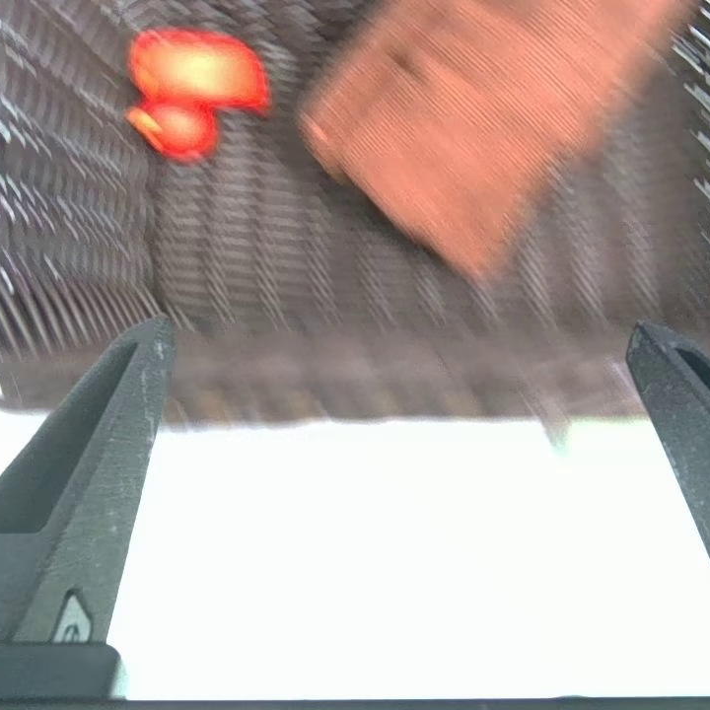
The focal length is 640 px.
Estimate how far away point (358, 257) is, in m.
0.268
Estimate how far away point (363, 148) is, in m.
0.220
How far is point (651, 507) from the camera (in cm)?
25.5
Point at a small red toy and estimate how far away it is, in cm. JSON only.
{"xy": [199, 70], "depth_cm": 26.1}
